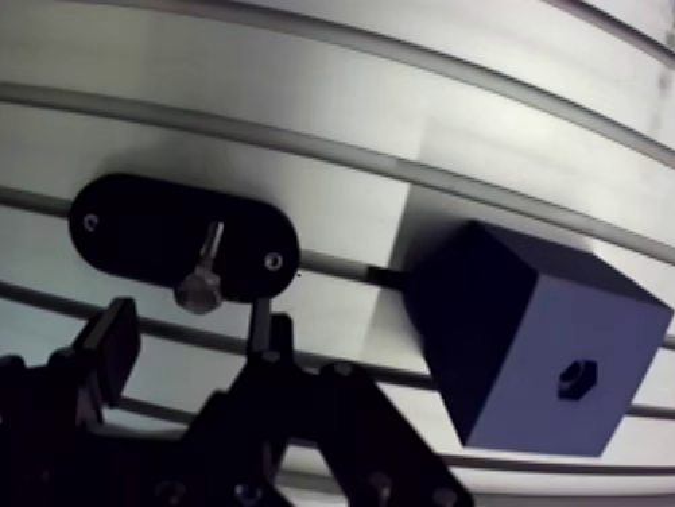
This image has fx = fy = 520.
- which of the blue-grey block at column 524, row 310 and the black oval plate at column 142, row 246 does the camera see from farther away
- The more distant is the black oval plate.
